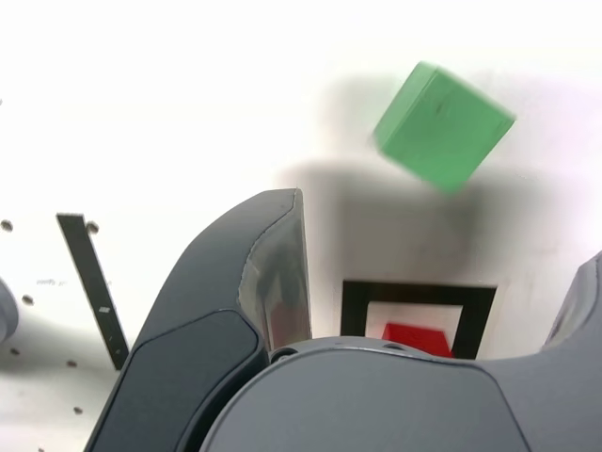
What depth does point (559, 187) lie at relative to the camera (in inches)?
7.74

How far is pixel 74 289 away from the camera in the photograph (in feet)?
0.894

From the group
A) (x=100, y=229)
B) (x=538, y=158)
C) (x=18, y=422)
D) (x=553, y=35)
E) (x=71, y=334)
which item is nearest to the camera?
(x=553, y=35)

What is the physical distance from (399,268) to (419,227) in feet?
0.102

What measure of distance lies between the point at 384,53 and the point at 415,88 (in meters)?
0.031

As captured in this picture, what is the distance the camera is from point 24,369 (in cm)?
32.6

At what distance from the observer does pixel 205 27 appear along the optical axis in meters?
0.180

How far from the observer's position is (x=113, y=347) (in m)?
0.298

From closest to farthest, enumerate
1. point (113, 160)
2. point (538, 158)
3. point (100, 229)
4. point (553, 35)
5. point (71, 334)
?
1. point (553, 35)
2. point (538, 158)
3. point (113, 160)
4. point (100, 229)
5. point (71, 334)

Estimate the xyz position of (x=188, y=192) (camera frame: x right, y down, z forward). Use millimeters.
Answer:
(-67, -21, 224)

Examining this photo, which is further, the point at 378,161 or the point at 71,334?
the point at 71,334

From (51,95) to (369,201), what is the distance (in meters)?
0.190

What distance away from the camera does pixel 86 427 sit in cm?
36.0

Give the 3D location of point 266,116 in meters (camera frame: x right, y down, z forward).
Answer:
(-0.017, -0.059, 0.197)

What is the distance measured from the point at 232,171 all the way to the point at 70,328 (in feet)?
0.659

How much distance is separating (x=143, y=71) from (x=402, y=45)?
5.23 inches

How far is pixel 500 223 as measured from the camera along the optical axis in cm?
21.0

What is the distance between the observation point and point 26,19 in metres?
0.187

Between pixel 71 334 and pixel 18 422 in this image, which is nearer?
pixel 71 334

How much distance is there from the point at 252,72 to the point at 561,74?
148 mm

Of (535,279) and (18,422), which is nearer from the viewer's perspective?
(535,279)

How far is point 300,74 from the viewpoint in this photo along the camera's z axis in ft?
0.607

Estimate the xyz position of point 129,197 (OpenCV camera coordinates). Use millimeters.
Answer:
(-106, -18, 230)
